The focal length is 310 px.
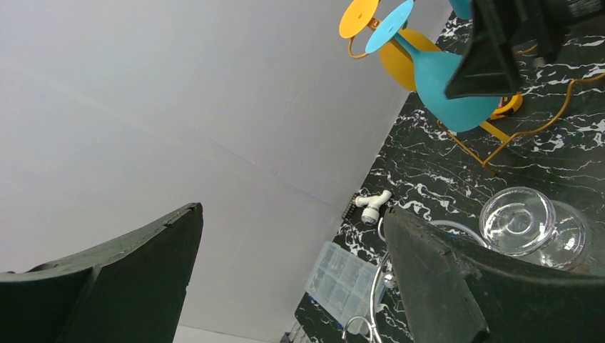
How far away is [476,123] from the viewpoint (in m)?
0.408

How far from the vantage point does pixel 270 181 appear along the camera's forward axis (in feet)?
2.384

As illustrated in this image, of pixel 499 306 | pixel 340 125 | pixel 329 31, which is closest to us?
pixel 499 306

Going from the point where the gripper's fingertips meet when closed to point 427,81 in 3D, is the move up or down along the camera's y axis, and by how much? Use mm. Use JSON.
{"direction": "up", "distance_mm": 138}

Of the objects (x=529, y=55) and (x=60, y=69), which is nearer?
(x=60, y=69)

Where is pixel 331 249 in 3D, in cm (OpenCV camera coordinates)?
(8.4, 18.4, 75.5)

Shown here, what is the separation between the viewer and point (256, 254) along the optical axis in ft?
2.471

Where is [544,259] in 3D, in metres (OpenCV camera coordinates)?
(0.192, 0.066, 0.237)

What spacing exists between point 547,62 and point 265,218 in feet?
1.944

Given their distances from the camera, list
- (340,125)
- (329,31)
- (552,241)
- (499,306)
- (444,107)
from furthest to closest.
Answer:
(340,125)
(329,31)
(444,107)
(552,241)
(499,306)

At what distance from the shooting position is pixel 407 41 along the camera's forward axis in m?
0.383

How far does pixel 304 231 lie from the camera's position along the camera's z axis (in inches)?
31.15

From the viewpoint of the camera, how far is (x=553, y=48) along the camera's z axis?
0.869 feet

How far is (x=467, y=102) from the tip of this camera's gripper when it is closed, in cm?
34.6

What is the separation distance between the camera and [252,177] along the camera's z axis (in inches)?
27.83

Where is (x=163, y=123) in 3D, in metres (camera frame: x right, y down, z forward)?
(-0.268, -0.101, 0.615)

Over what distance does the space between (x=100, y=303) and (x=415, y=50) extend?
420 mm

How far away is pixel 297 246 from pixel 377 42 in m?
0.551

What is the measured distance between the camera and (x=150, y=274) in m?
0.097

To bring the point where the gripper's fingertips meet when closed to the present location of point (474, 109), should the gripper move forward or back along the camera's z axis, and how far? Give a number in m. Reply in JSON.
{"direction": "forward", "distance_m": 0.248}

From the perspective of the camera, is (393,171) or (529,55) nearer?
(529,55)

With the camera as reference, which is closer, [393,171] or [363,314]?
[363,314]

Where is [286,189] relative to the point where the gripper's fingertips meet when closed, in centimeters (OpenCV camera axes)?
(-2.3, 1.9, 59.7)

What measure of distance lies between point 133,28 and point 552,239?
26.57 inches

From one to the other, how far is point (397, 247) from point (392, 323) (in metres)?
0.532

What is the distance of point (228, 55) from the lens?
634mm

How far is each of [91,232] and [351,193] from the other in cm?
59.5
